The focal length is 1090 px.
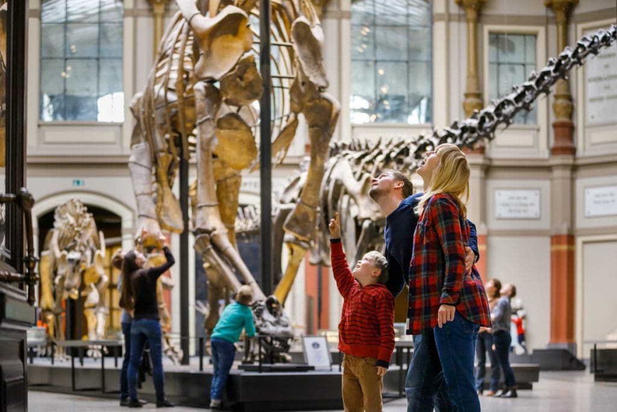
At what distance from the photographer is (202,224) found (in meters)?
10.8

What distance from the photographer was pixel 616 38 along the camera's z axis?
11.7 metres

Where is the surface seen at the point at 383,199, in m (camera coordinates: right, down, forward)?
(0.40, -0.03, 5.77)

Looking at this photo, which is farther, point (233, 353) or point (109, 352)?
point (109, 352)

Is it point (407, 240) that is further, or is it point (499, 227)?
point (499, 227)

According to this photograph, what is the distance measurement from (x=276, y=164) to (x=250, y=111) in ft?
2.59

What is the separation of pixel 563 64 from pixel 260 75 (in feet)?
11.9

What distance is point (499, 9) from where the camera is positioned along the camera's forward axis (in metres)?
25.9

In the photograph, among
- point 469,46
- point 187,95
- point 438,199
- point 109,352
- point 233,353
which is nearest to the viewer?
point 438,199

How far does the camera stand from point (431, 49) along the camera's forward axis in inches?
1018

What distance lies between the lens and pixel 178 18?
12.7 m

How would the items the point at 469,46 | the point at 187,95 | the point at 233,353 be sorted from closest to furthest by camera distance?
the point at 233,353 < the point at 187,95 < the point at 469,46

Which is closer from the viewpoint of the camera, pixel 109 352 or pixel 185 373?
pixel 185 373

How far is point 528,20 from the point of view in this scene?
25828mm

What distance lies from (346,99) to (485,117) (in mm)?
12368

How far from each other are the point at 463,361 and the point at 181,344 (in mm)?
8466

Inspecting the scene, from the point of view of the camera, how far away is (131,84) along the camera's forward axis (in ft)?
81.8

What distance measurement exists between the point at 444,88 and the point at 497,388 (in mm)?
13898

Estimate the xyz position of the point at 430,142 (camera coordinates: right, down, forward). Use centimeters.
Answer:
(147, -77, 1311)

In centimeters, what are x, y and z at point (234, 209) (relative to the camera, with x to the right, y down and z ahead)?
(-86, 3, 1255)

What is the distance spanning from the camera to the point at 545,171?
25.3 meters

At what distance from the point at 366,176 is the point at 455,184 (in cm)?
767

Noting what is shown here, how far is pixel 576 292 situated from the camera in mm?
24891
